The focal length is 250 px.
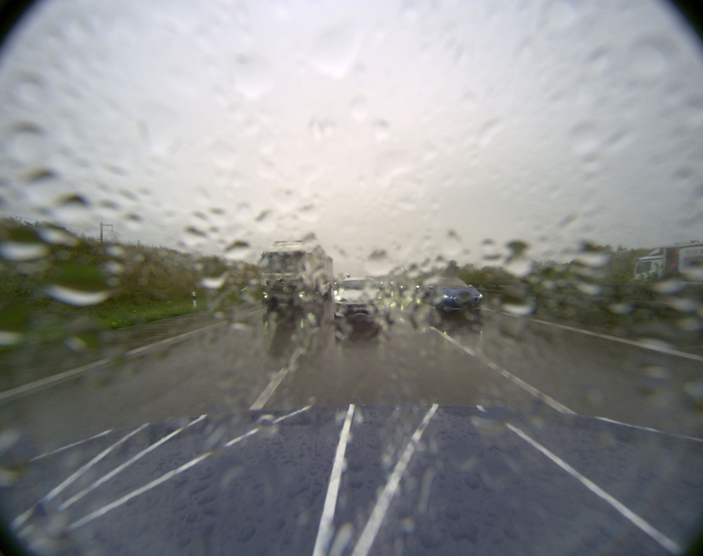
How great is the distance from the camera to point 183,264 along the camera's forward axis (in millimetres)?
22950

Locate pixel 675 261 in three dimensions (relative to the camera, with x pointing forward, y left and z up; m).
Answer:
(15.74, -20.58, 1.25)

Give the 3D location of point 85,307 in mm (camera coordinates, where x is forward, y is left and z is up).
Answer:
(11365, 12293, -1226)

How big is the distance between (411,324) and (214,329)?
697cm

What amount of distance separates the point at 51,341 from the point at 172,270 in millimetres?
14303

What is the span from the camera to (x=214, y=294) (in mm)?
21215

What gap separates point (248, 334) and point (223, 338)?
0.70 meters

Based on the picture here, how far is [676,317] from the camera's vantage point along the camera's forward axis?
5.54 m

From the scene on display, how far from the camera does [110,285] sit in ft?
43.8

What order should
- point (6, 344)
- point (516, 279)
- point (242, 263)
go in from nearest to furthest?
1. point (6, 344)
2. point (242, 263)
3. point (516, 279)

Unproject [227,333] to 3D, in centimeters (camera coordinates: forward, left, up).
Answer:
(802, 408, -172)

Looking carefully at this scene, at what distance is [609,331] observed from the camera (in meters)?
6.68

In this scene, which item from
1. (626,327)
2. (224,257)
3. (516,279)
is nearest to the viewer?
(626,327)

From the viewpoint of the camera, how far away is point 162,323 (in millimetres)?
11136

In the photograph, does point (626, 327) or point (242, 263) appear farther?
point (242, 263)

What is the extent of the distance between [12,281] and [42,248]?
408 cm

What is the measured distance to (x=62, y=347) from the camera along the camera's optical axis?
7.41 m

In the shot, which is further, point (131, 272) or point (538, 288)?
point (131, 272)

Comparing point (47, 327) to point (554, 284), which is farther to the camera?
point (47, 327)

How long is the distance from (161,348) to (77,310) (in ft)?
27.1

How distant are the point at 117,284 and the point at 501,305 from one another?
819 inches

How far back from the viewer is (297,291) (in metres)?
12.8

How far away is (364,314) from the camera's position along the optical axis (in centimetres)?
822
